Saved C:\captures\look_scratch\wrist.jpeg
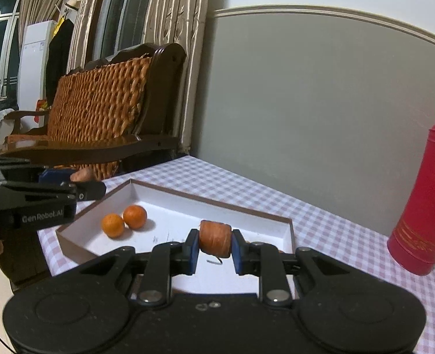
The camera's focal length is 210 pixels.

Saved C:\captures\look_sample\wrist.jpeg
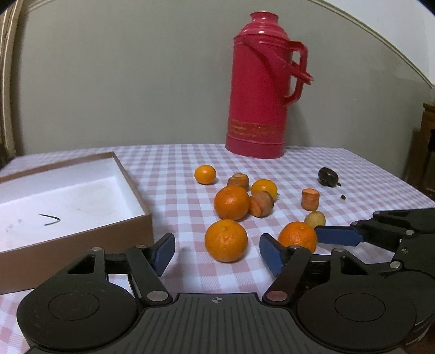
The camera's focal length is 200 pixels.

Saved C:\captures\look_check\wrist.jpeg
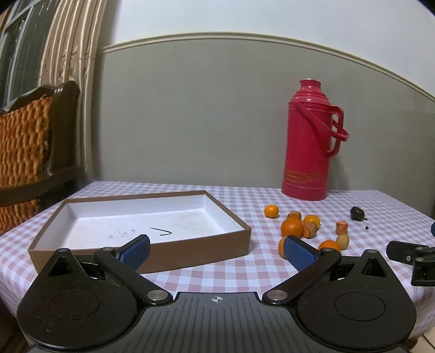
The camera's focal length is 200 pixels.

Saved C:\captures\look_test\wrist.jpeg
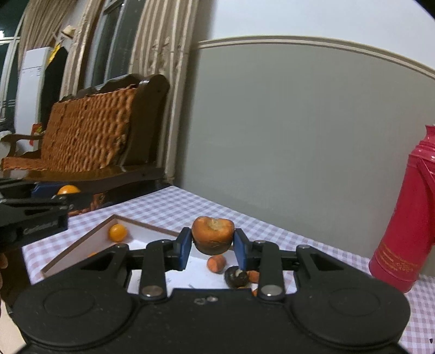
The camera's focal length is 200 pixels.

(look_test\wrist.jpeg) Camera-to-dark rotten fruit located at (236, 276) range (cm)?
30.0 centimeters.

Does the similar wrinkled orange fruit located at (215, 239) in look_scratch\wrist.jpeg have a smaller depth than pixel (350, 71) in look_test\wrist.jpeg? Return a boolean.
True

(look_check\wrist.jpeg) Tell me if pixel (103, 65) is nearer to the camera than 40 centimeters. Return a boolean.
False

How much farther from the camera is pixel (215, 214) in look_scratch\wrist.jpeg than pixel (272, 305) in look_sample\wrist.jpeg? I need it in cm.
34.1 centimeters.

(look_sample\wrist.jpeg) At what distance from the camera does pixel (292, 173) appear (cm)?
38.8 centimeters.

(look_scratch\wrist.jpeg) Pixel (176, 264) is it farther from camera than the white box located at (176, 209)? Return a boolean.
False

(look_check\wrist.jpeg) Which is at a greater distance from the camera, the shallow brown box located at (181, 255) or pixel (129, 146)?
Pixel (129, 146).

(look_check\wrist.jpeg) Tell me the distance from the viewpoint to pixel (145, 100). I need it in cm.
65.6 centimeters.

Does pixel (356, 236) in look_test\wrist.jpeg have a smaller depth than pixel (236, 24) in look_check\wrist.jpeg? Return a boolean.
True

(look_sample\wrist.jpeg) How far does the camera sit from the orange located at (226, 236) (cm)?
16.6 centimeters.

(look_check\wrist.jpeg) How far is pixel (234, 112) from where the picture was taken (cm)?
65.8 centimeters.

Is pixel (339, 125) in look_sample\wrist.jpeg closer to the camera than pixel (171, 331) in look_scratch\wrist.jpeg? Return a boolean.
False

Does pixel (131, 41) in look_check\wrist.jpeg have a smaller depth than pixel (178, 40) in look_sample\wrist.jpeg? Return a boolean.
False

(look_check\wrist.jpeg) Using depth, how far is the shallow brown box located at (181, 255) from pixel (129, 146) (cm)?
57.9 centimeters.

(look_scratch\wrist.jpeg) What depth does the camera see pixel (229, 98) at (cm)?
68.1 centimeters.

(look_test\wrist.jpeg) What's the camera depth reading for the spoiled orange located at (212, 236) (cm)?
13.5 centimeters.

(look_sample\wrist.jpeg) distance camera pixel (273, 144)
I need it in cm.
45.0 centimeters.

